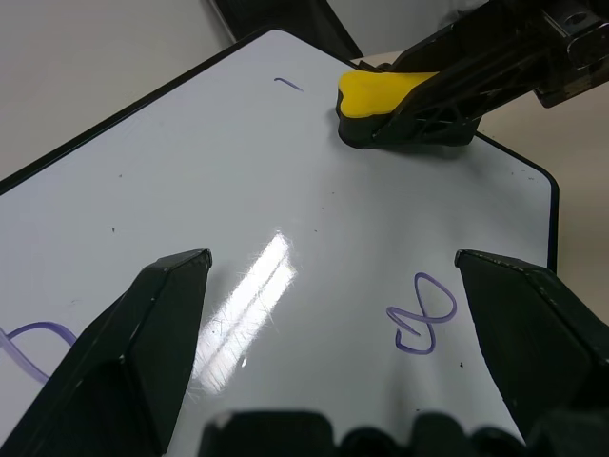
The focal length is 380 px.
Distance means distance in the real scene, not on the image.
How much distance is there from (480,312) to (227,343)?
0.073 meters

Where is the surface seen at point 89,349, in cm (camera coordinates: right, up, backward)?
(-3.5, -1.9, -6.0)

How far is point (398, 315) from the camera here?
137 millimetres

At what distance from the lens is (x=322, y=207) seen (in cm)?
16.1

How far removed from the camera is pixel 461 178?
0.648 ft

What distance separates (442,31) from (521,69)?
59 mm

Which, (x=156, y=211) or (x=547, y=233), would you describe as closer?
(x=156, y=211)

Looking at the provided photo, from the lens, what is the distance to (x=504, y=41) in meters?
0.143

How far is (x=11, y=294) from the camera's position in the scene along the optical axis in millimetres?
109

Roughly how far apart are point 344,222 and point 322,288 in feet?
0.115

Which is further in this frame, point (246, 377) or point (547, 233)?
point (547, 233)

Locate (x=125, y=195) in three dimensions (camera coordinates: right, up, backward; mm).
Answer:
(-65, 13, -136)

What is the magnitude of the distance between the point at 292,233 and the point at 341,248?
0.067 feet

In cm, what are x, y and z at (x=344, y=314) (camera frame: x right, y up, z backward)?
(1.5, -3.0, -13.3)

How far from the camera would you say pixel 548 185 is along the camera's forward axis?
213 millimetres

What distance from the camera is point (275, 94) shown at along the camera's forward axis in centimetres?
19.9

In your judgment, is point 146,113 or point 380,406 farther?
point 146,113

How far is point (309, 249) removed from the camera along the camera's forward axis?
0.478 ft

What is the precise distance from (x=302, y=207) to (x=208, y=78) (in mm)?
90

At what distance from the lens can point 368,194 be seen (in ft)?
0.570

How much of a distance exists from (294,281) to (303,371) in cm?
3.2
